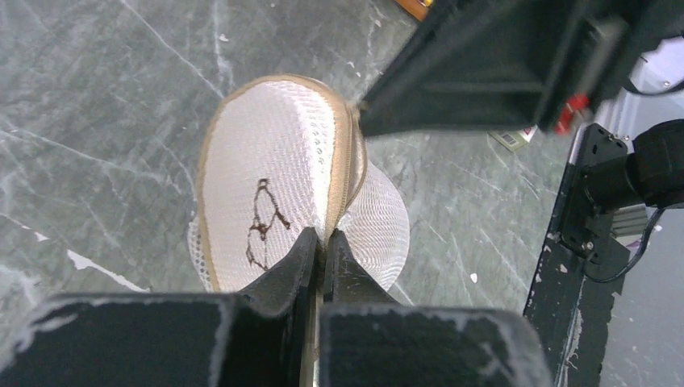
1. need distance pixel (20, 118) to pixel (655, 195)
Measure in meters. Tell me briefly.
Looks like 0.64m.
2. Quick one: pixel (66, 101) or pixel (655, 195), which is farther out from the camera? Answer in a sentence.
Pixel (655, 195), it's more distant.
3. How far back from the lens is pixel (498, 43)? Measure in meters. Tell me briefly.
About 0.13m from the camera.
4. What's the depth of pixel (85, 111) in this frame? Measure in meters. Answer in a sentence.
I'd estimate 0.32m.
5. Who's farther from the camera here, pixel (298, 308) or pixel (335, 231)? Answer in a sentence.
I think pixel (335, 231).
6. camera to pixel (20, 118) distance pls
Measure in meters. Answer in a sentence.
I'd estimate 0.31m.
